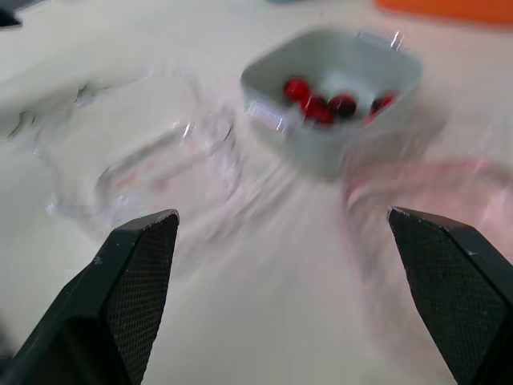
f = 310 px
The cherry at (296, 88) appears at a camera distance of 35.2 centimeters.
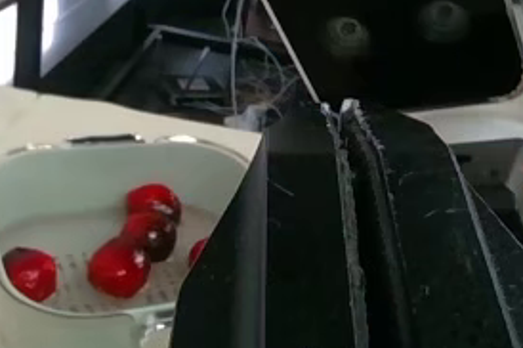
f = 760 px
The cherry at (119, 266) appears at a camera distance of 37.0 centimeters.
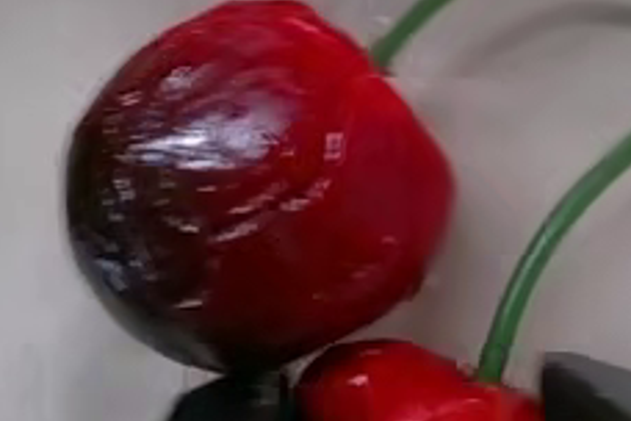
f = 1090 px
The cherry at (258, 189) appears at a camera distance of 8.3 centimeters.
